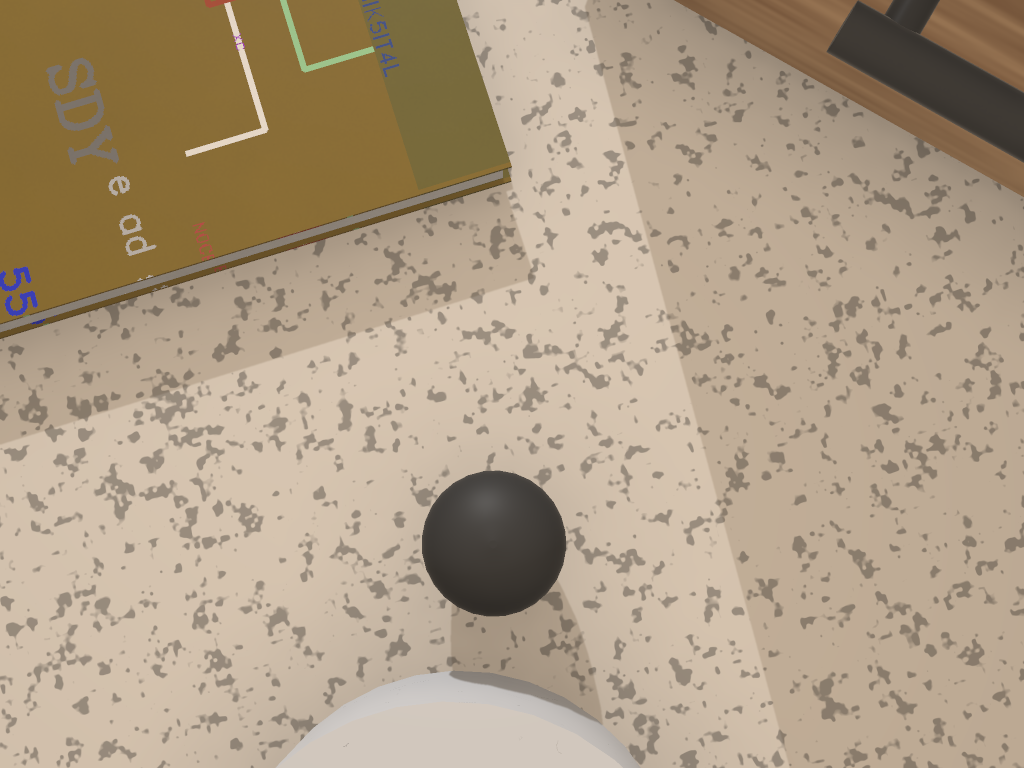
> Give me the direct distance from pixel (449, 505) to the ball at (494, 543). Answer in a sentence.
distance from pixel (449, 505) to the ball at (494, 543) is roughly 1.6 centimetres
> At what distance from the camera does the ball at (494, 543) appear? Answer in a sentence.
The distance between the camera and the ball at (494, 543) comes out to 24.6 centimetres.
> How far back from the lens is pixel (237, 245)? Answer in a sentence.
The distance between the camera and pixel (237, 245) comes out to 27.8 centimetres.
> From this vantage point, how far off is pixel (948, 402)? Answer in a sentence.
As far as I can tell, pixel (948, 402) is 28.7 centimetres from the camera.
> Distance of pixel (6, 204) relative to pixel (948, 402)? Answer in a sentence.
The direct distance between pixel (948, 402) and pixel (6, 204) works out to 25.7 centimetres.
> Is pixel (819, 65) less than 42 centimetres out from the lens?
Yes
